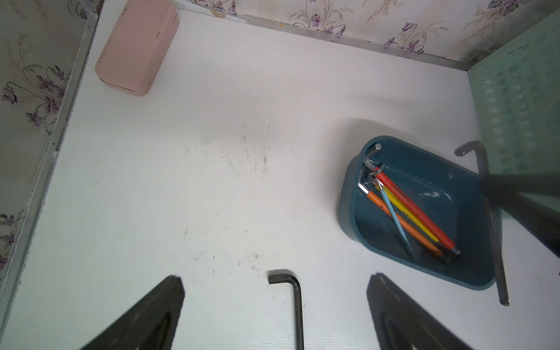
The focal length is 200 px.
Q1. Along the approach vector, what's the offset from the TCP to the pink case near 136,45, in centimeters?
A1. 29.3

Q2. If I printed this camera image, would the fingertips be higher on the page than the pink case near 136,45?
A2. no

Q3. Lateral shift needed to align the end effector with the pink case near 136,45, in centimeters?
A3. left: 21.7

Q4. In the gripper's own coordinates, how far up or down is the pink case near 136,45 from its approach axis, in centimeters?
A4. up: 11.5

